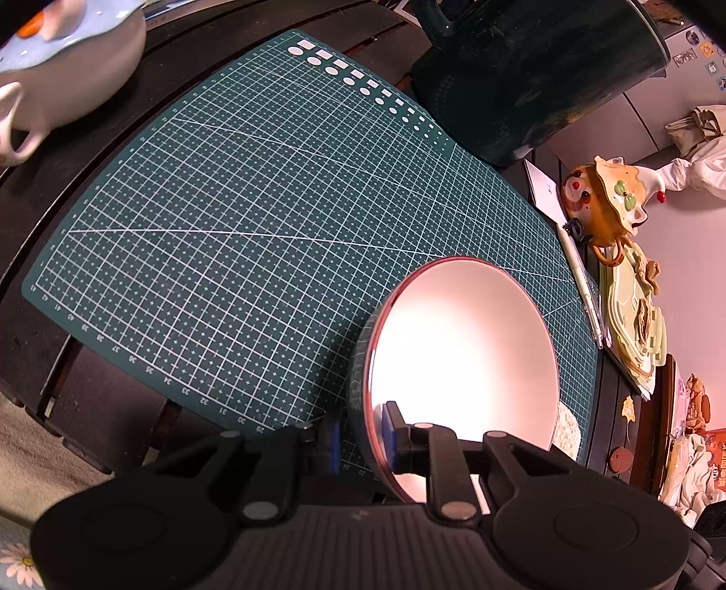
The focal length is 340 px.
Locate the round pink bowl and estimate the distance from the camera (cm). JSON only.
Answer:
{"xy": [463, 359], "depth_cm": 16.7}

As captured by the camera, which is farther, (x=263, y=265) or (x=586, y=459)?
(x=586, y=459)

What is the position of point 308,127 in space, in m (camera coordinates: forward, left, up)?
(0.190, 0.034, 0.134)

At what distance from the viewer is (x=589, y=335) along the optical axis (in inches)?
12.06

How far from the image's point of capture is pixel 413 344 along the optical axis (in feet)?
0.52

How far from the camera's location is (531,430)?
16.1 cm

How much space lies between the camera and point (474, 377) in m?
0.17

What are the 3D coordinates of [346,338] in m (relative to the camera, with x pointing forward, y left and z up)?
(0.177, 0.007, -0.003)

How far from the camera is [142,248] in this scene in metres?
0.14

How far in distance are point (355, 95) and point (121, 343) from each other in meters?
0.23

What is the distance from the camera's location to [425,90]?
23.9 cm

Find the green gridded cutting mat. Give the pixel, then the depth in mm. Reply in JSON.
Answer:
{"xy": [272, 227], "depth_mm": 168}

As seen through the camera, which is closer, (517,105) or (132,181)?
(132,181)

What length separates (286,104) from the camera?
0.608ft

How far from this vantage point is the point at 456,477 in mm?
70

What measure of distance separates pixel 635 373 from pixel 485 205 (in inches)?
12.47

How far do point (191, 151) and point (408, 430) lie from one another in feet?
0.59

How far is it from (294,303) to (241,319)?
28 mm

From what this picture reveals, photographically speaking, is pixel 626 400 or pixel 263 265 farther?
pixel 626 400
